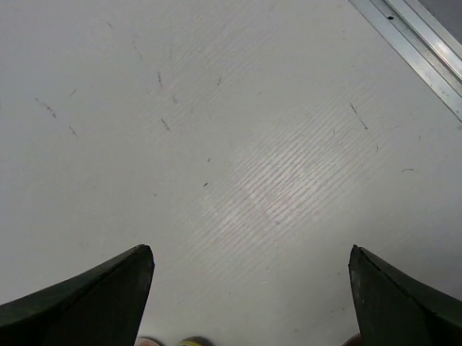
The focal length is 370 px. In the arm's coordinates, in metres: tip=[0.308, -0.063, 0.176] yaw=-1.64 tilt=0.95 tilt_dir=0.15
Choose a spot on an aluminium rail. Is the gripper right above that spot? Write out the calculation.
Aluminium rail: at (453, 67)
Where the gripper would land: (314, 240)
Gap right in the picture ~ 0.110 m
Gap up in the picture ~ 0.142 m
Picture right, in the arm's axes = (cos(yaw), sin(yaw)) = (cos(-1.64), sin(-1.64)) = (-0.069, -0.998)
Picture up, in the arm's axes = (-sin(yaw), cos(yaw)) = (0.998, -0.069)
Move = gap right * picture right + gap up * picture up = 0.110 * (-0.069, -0.998) + 0.142 * (0.998, -0.069) = (0.134, -0.120) m
Target = tip + move = (0.308, -0.063) + (0.134, -0.120) = (0.442, -0.183) m
Length of the move = sqrt(0.134**2 + (-0.120)**2) = 0.180 m
Lined up (within 0.02 m)? 0.180 >= 0.02, so no
